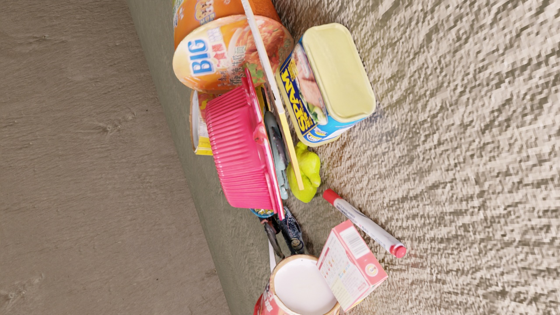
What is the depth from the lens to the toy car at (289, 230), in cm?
70.3
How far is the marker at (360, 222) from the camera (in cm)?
46.3
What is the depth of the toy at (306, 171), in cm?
57.0
